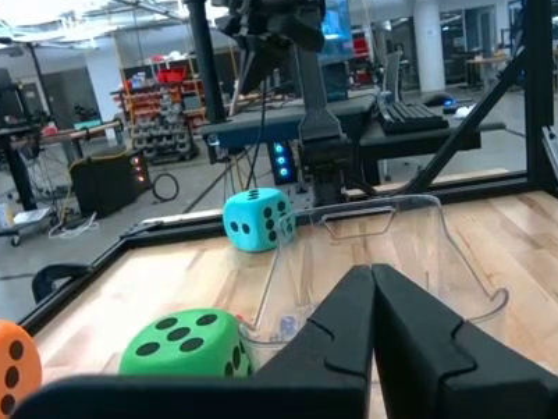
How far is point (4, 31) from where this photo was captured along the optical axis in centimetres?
527.3

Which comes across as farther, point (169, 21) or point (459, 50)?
point (169, 21)

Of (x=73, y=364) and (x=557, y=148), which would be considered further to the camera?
(x=557, y=148)

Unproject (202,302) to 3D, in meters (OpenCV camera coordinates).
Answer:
(-0.092, 0.114, 0.570)

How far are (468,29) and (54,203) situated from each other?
4.615 m

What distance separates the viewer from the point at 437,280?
50.4cm

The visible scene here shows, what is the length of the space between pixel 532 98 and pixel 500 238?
263 mm

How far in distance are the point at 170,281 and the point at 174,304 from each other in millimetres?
77

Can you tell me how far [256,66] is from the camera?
58.9 centimetres

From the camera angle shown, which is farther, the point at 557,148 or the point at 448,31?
the point at 448,31

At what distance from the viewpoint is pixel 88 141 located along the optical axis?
5.392m

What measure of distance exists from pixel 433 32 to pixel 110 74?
3674mm

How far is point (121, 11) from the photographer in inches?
207.35

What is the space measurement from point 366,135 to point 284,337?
65.5 centimetres

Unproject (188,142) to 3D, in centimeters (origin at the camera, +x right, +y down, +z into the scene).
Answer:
(-103.4, -78.2, 540.4)

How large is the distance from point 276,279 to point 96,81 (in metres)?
5.490

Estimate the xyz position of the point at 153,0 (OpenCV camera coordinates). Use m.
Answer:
(-1.405, -2.376, 5.250)

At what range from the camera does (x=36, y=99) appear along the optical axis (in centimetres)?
548.9

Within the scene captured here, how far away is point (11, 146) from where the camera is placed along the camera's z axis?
170.86 inches

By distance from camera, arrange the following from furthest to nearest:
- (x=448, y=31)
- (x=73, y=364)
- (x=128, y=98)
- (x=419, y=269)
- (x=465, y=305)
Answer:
(x=128, y=98)
(x=448, y=31)
(x=419, y=269)
(x=73, y=364)
(x=465, y=305)

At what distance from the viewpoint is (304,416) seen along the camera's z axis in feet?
0.117

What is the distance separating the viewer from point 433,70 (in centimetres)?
464.8

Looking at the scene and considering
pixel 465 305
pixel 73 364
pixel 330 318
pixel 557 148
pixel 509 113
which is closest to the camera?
pixel 330 318
